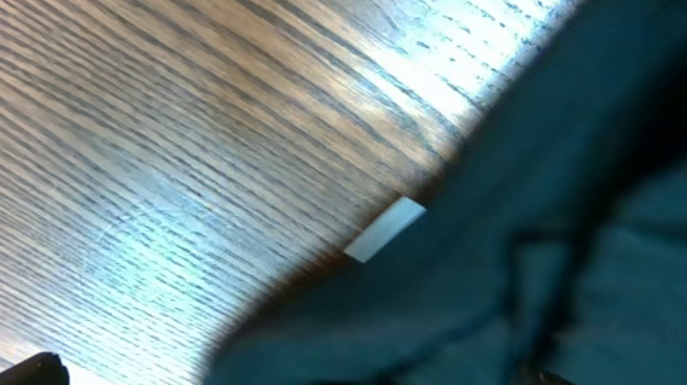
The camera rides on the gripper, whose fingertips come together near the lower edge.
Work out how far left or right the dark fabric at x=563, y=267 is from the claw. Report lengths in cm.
right by 9.4 centimeters

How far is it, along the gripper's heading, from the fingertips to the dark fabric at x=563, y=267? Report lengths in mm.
roughly 62 millimeters

